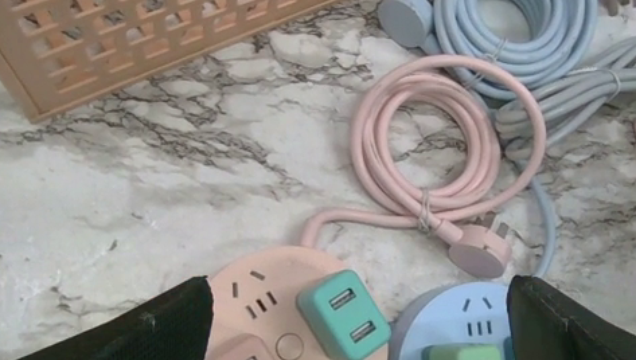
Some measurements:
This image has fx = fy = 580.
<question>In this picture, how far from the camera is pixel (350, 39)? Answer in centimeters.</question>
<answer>Looks like 38.9 centimeters.</answer>
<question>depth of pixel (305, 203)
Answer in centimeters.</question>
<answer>Its depth is about 35.5 centimeters.</answer>
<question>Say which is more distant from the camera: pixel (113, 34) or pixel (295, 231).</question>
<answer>Pixel (295, 231) is deeper.</answer>
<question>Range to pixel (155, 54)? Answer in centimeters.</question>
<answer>That's 33.9 centimeters.</answer>
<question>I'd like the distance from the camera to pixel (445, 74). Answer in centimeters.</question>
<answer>Depth: 39.0 centimeters.</answer>
